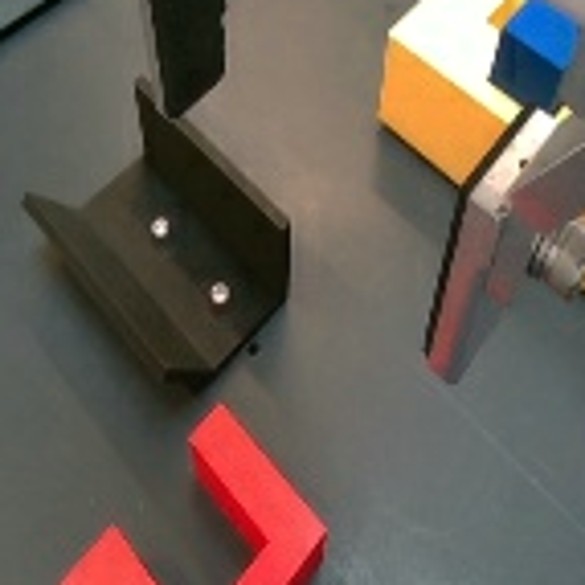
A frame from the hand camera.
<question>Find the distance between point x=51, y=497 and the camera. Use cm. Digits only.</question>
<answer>30</answer>
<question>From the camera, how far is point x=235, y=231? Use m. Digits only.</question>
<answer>0.36</answer>
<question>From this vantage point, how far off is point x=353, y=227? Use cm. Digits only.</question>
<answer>39</answer>
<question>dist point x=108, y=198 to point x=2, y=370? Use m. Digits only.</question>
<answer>0.10</answer>
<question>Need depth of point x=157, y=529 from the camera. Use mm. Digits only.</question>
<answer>299</answer>
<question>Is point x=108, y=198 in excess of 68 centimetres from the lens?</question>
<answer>nope</answer>
